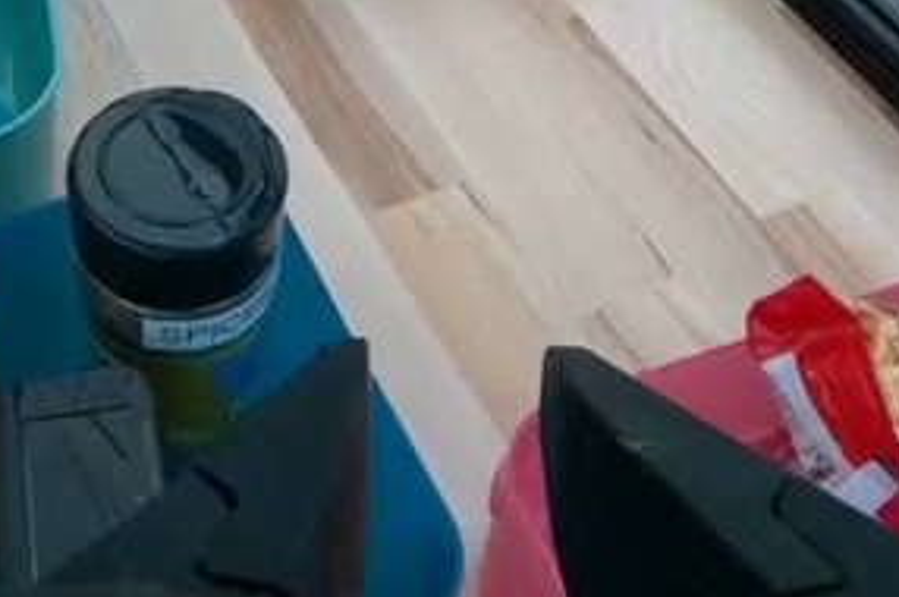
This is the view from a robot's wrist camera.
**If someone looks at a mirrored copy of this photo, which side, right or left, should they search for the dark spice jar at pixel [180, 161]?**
right

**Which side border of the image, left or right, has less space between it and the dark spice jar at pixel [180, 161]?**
left

